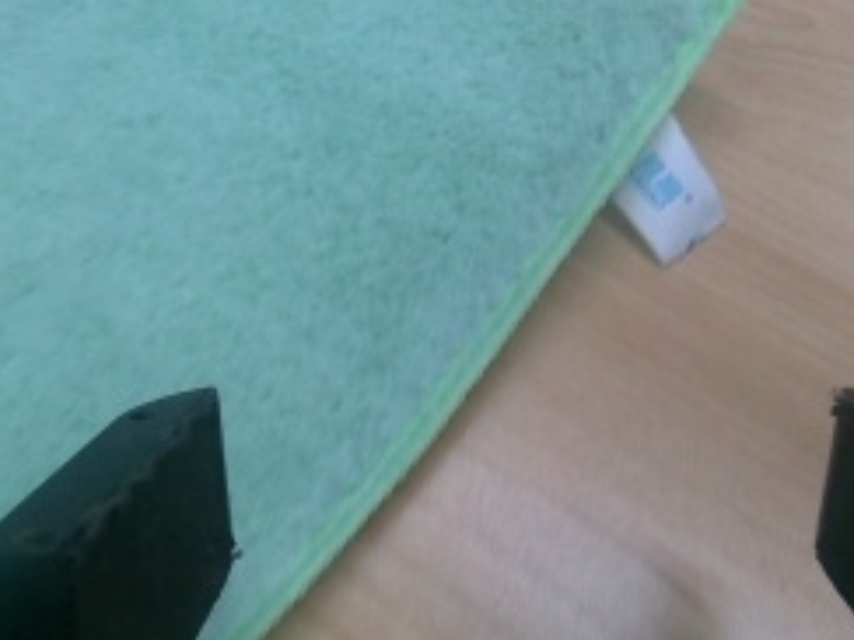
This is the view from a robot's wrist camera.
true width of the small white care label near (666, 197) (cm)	2.1
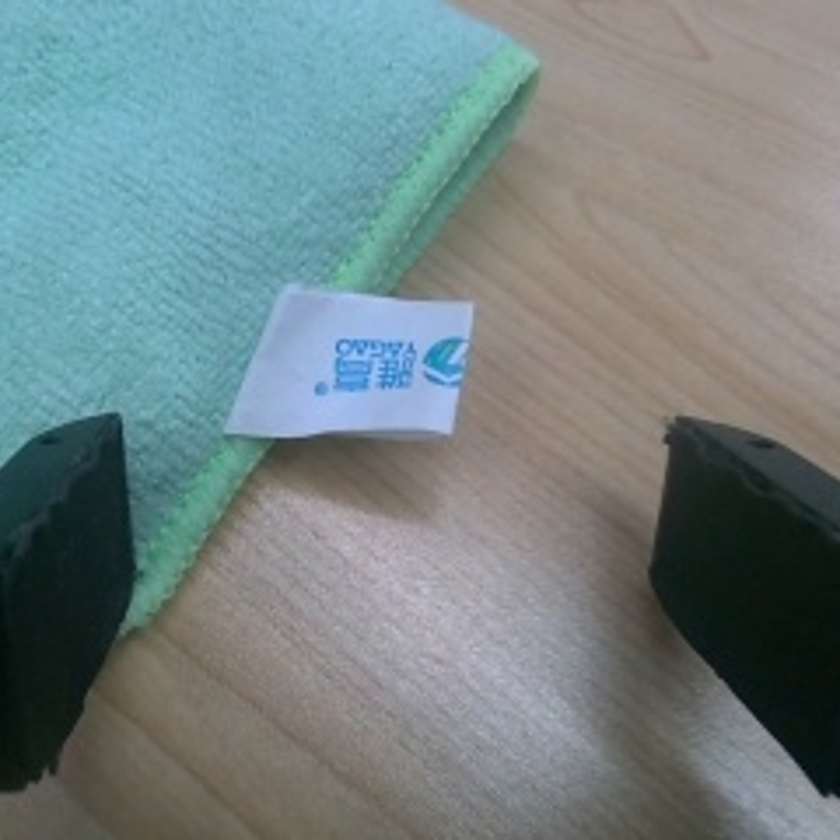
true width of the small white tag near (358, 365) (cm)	1.8
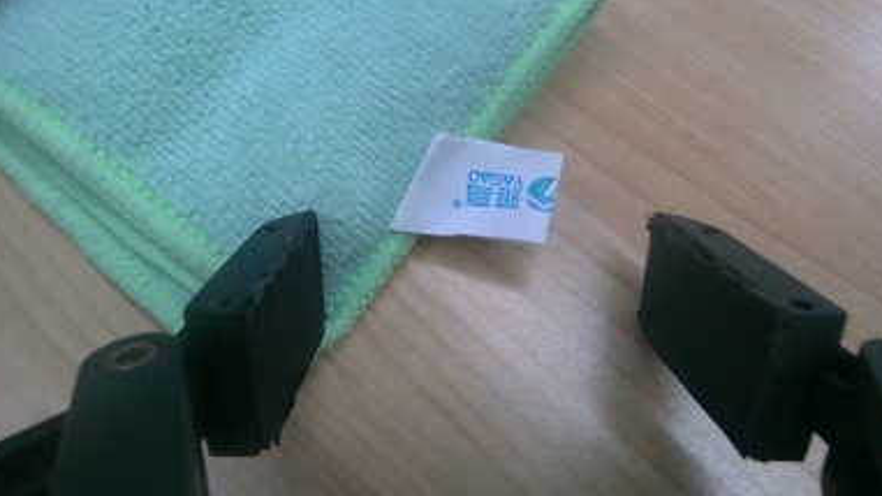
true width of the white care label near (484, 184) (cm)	2.1
